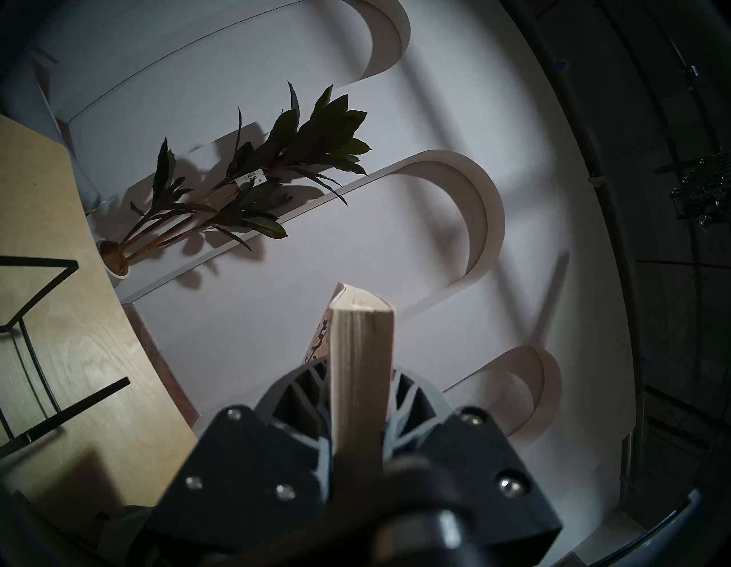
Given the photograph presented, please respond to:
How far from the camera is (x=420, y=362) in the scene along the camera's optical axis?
5.117 ft

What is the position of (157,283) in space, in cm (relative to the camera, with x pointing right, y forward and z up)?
(-108.6, 139.1, -1.4)

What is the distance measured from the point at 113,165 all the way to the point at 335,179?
1.316 meters

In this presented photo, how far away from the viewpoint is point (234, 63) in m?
1.423

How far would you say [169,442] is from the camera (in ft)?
1.178

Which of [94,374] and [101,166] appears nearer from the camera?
[94,374]

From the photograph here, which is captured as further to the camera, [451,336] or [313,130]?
[451,336]

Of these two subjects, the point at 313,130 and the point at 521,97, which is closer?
the point at 313,130

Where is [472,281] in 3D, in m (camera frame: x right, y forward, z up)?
(0.666, 1.614, -0.001)

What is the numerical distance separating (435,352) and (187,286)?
1.465 metres

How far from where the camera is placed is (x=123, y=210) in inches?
48.66

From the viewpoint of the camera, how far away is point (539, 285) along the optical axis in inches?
65.23

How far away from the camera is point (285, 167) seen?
4.021ft

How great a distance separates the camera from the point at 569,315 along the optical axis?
1.718 metres

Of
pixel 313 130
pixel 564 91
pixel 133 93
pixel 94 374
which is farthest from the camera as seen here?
pixel 564 91

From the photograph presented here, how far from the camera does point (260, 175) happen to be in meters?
1.190

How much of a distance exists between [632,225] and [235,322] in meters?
2.713

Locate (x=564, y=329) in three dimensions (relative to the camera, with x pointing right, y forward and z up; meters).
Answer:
(1.373, 1.719, -0.320)

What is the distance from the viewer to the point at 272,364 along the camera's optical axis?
5.314ft

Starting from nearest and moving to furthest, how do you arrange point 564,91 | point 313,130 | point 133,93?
point 313,130 → point 133,93 → point 564,91

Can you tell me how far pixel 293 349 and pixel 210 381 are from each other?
536 mm

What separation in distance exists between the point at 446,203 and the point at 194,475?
6.046 ft

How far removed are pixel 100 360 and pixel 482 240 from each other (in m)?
1.900
